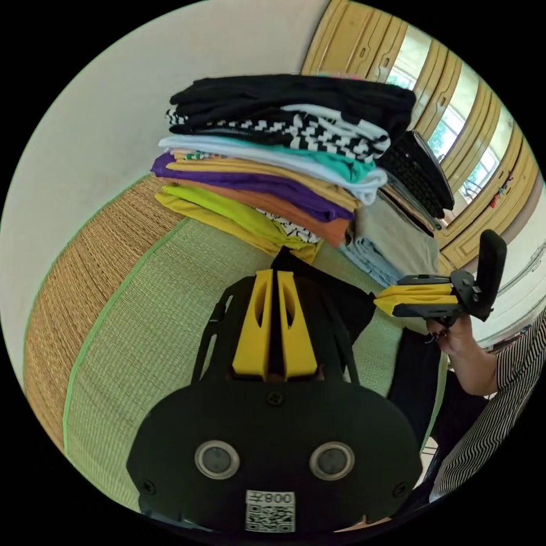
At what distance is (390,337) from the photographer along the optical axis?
1.108ft

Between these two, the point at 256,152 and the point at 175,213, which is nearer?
the point at 256,152

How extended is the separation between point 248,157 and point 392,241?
413 millimetres

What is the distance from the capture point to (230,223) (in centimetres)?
35.0

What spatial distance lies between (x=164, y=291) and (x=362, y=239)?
462 millimetres

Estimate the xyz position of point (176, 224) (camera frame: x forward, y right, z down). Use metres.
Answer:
(0.339, -0.242, -0.131)

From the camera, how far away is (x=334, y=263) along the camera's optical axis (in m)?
0.382

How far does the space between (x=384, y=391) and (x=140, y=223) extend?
75.3 cm

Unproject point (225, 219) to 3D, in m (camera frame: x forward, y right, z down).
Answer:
(0.350, -0.115, -0.135)

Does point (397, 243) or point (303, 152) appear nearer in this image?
point (303, 152)

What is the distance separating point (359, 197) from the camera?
8.01 inches

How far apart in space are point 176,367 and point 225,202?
1.166 feet

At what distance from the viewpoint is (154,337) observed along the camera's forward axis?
241mm

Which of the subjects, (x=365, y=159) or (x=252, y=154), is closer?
(x=365, y=159)

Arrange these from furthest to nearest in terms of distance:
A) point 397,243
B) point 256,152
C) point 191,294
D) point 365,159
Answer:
point 397,243 → point 191,294 → point 256,152 → point 365,159

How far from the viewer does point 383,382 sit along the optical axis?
0.286 m

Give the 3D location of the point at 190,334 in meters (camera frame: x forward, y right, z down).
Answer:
(0.261, -0.156, 0.104)

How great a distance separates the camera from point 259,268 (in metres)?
0.336

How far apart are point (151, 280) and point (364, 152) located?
434 millimetres

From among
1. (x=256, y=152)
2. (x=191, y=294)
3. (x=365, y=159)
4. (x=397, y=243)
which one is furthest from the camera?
(x=397, y=243)

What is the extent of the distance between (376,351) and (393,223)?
0.387 metres

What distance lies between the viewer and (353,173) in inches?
7.02

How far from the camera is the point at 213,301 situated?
29.3cm
